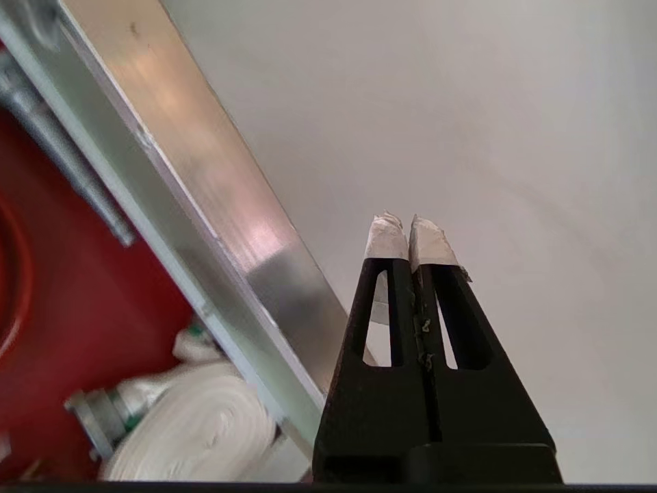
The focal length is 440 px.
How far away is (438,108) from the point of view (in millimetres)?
359

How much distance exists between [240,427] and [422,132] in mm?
554

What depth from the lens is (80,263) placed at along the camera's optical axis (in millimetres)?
692

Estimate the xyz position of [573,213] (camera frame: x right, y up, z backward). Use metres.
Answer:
(0.197, 0.027, -0.342)

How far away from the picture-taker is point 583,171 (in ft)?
1.062

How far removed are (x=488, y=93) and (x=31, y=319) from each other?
67.0cm

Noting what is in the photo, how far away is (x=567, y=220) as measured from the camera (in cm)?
34.7

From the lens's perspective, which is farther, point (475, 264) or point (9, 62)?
point (9, 62)

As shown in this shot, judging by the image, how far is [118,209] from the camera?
67.3 cm

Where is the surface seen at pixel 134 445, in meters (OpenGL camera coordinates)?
(-0.269, -0.277, -0.640)

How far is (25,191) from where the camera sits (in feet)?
2.127

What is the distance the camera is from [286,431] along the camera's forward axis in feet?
2.345

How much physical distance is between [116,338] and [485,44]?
2.196 ft

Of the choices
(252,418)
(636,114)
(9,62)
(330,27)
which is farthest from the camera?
(252,418)

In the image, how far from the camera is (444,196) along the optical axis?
39.8 centimetres

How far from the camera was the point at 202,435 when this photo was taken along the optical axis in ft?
2.243

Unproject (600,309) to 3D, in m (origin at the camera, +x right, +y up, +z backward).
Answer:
(0.236, -0.054, -0.364)

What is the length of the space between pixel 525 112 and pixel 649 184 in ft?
0.340

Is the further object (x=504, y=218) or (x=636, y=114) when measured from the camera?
(x=504, y=218)

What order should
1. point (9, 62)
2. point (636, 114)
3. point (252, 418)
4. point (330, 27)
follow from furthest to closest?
point (252, 418)
point (9, 62)
point (330, 27)
point (636, 114)

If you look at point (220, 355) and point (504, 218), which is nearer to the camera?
point (504, 218)

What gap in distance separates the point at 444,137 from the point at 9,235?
1.809 feet

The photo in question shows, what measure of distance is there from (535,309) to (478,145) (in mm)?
165
